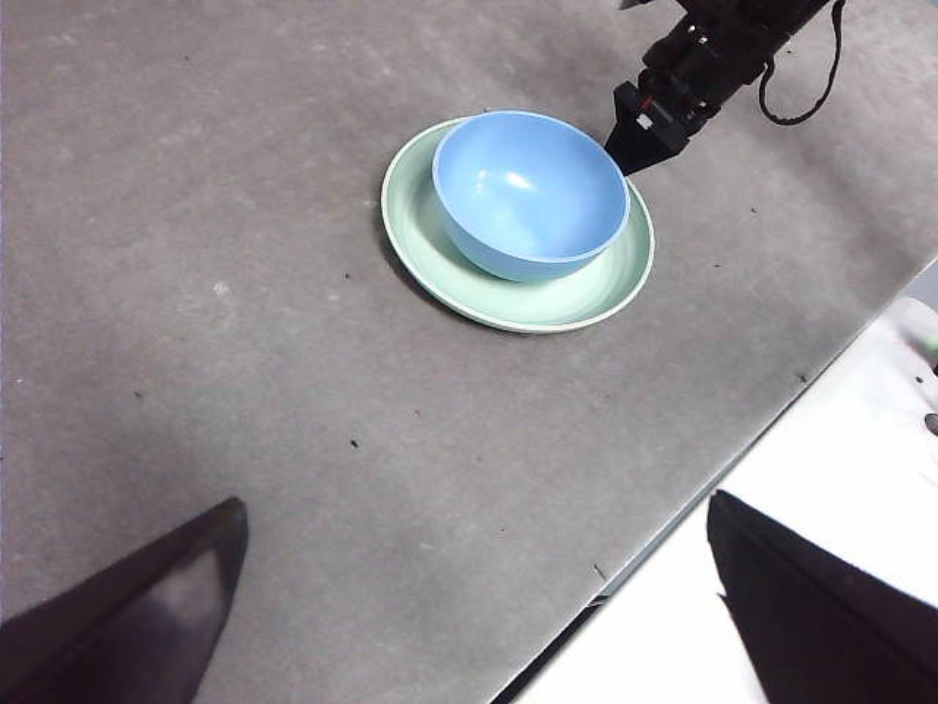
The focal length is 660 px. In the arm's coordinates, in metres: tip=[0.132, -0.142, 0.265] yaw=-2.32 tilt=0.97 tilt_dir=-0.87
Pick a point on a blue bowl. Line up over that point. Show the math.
Blue bowl: pixel (532, 194)
Spot straight below the gripper: (402, 701)
Gap right in the picture ≈ 0.076 m
Gap up in the picture ≈ 0.338 m
Picture right, in the arm's axes = (cos(yaw), sin(yaw)) = (cos(-2.32), sin(-2.32)) = (-0.681, -0.732)
Picture up, in the arm's axes = (-sin(yaw), cos(yaw)) = (0.732, -0.681)
Move = gap right · picture right + gap up · picture up = 0.076 · (-0.681, -0.732) + 0.338 · (0.732, -0.681) = (0.196, -0.286) m
Goal = tip + move = (0.132, -0.142) + (0.196, -0.286) = (0.328, -0.428) m
Length of the move = √(0.196² + (-0.286)²) = 0.347 m
Lined up already (within 0.02 m)? 0.347 ≥ 0.02, so no
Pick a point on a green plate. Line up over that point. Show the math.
Green plate: pixel (581, 299)
Spot straight below the gripper: (402, 701)
Gap right in the picture ≈ 0.110 m
Gap up in the picture ≈ 0.253 m
Picture right, in the arm's axes = (cos(yaw), sin(yaw)) = (cos(-2.32), sin(-2.32)) = (-0.681, -0.732)
Picture up, in the arm's axes = (-sin(yaw), cos(yaw)) = (0.732, -0.681)
Move = gap right · picture right + gap up · picture up = 0.110 · (-0.681, -0.732) + 0.253 · (0.732, -0.681) = (0.110, -0.253) m
Goal = tip + move = (0.132, -0.142) + (0.110, -0.253) = (0.242, -0.395) m
Length of the move = √(0.110² + (-0.253)²) = 0.276 m
Lined up already (within 0.02 m)? 0.276 ≥ 0.02, so no
